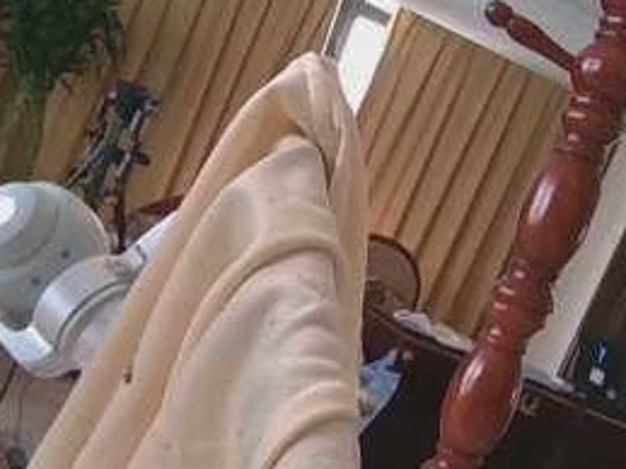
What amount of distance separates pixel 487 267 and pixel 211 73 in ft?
6.418

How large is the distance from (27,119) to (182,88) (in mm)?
819

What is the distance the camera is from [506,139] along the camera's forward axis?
5595 mm

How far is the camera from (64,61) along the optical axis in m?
4.532

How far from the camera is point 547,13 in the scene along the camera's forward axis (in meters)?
4.958

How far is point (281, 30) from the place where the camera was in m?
5.125

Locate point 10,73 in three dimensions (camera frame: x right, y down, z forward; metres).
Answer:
(-1.493, -0.790, 4.665)

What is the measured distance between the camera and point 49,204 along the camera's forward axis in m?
0.615

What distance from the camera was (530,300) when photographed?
111.3cm

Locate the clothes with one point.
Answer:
[213, 371]

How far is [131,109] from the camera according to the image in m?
3.442

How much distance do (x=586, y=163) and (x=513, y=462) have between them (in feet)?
10.032

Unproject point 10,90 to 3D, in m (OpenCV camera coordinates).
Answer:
(-1.495, -0.708, 4.667)

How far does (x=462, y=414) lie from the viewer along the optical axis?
1106mm
